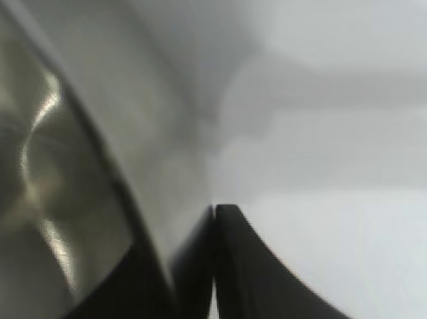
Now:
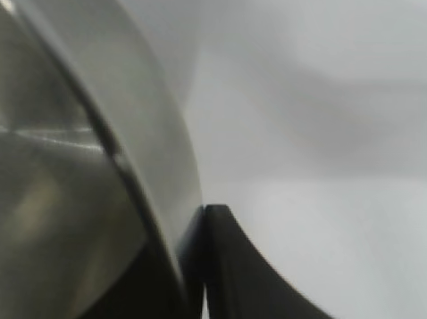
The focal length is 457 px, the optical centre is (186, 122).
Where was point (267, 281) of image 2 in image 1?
on the gripper
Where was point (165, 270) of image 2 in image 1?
on the gripper
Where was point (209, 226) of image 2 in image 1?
on the gripper
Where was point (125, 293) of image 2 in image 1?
on the gripper
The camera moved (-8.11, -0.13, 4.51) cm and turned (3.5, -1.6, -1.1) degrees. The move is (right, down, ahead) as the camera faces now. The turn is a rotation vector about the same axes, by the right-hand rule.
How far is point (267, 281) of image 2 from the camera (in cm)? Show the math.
Same point in image 1: it moves with the camera, so can't triangulate
Depth by eye: about 8.2 cm
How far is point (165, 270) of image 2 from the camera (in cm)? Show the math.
Same point in image 1: it moves with the camera, so can't triangulate
Depth by eye: about 8.6 cm
